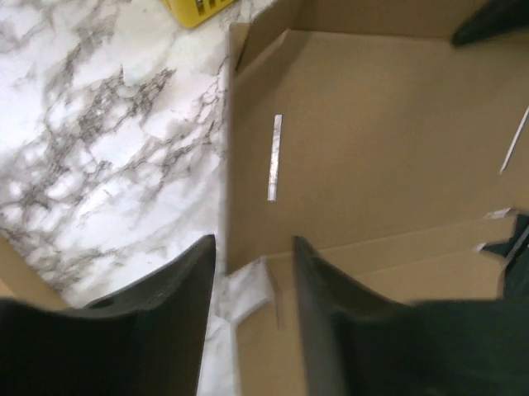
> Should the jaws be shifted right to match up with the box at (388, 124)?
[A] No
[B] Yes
B
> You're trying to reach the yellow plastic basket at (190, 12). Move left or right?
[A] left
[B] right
A
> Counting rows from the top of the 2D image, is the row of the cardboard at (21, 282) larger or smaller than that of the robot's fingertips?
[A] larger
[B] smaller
A
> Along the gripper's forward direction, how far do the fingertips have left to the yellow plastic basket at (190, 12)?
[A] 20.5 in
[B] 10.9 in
B
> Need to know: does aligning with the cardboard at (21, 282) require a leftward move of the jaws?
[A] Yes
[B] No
A
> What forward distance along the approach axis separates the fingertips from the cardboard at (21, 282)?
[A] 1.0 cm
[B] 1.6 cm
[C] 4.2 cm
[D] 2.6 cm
C
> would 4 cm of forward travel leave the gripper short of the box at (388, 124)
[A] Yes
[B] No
A
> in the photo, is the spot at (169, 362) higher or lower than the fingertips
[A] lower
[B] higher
A
